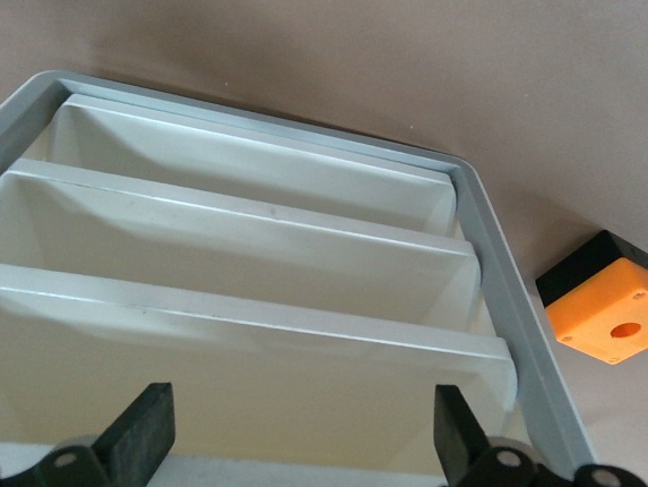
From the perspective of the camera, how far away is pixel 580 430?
0.17 metres

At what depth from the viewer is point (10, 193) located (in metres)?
0.21

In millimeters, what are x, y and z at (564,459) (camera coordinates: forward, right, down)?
(168, 94, 84)

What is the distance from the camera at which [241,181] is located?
0.979ft

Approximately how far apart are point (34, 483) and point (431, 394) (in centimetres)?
17.1

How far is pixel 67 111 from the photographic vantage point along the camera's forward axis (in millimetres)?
261

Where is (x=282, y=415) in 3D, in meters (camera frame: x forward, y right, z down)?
(0.230, -0.022, 0.090)

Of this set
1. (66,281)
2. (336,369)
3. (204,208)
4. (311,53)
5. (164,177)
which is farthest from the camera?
(164,177)

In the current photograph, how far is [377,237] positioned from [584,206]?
19.5 cm

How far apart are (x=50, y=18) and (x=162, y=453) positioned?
0.26 meters

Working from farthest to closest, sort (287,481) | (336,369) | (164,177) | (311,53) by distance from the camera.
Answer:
(164,177) > (311,53) > (336,369) > (287,481)

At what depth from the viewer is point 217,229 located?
0.24 m

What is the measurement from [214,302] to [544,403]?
0.484 feet

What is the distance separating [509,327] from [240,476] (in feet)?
0.47

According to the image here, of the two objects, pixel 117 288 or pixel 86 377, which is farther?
pixel 86 377

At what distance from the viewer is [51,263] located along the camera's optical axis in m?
0.26

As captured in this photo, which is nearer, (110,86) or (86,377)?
(86,377)

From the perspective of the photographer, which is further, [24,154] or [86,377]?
[24,154]

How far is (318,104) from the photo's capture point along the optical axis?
11.33 inches

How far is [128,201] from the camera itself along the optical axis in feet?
0.75

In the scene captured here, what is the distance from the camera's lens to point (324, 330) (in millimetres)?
193

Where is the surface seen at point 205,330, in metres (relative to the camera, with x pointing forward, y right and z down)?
(0.189, -0.051, 0.037)

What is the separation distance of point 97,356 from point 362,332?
119mm
